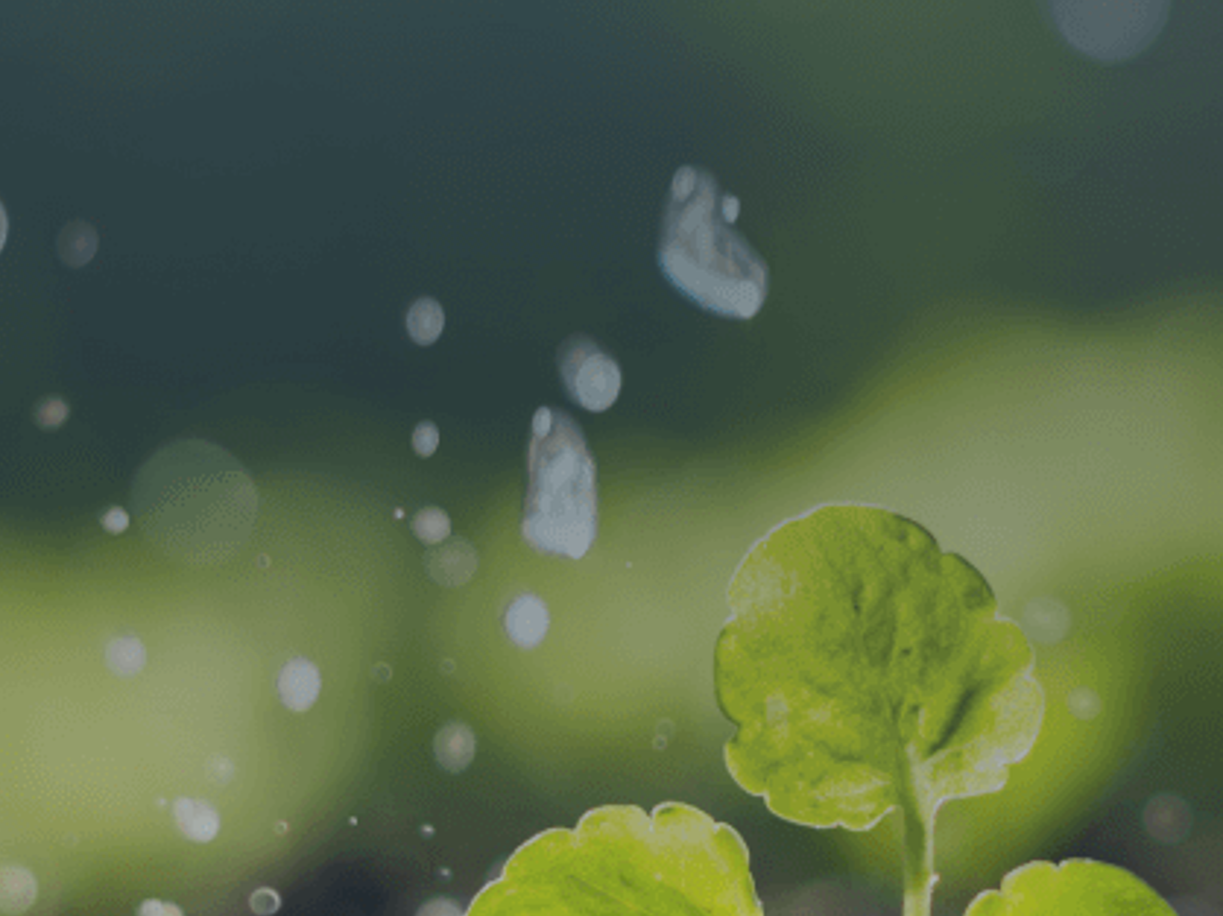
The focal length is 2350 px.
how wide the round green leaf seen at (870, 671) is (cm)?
Roughly 1.5 centimeters
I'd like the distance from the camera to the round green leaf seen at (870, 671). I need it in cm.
Roughly 10.7 centimeters
